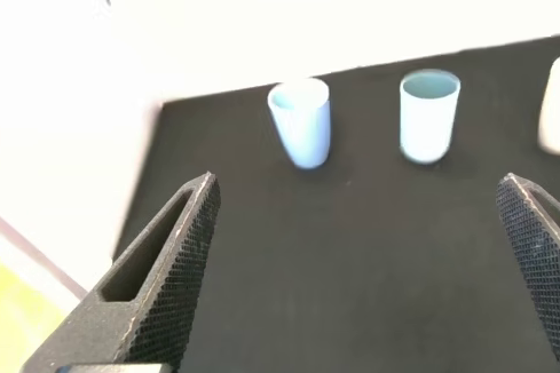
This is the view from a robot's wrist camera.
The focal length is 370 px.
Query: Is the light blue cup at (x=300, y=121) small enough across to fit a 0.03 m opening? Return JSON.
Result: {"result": false}
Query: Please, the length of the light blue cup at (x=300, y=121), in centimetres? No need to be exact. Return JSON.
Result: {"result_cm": 12}
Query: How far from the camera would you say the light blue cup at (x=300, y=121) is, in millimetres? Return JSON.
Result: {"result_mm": 450}
